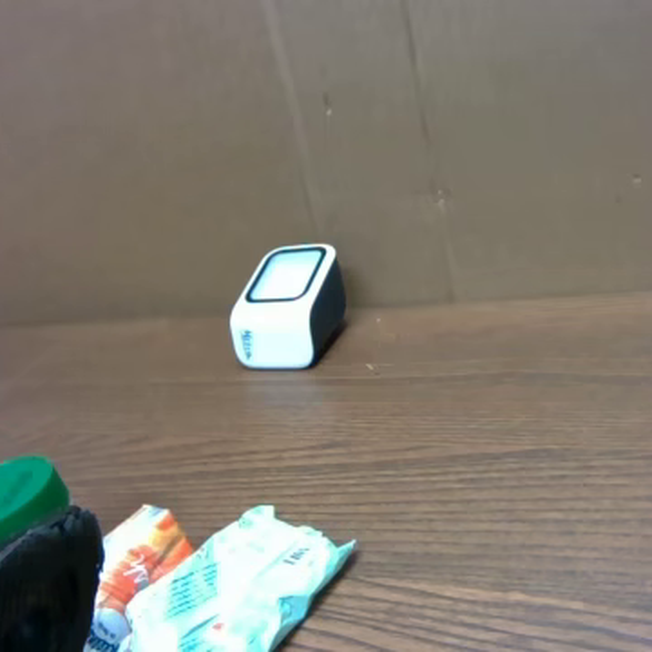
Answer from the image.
Input: Which direction, left or right in the image, do you nudge the packet at pixel <230, 600> to move it nearer the green-lidded jar?
1: right
2: left
Output: 2
Input: Suppose a hand passes sideways just in front of the lens, blocking the packet at pixel <230, 600> earlier than the green-lidded jar. From which side, left or right, did it enter?
1: right
2: left
Output: 1
Input: If the image is read out row by row starting from the top, is the packet at pixel <230, 600> reached after the green-lidded jar?
1: yes
2: no
Output: 1
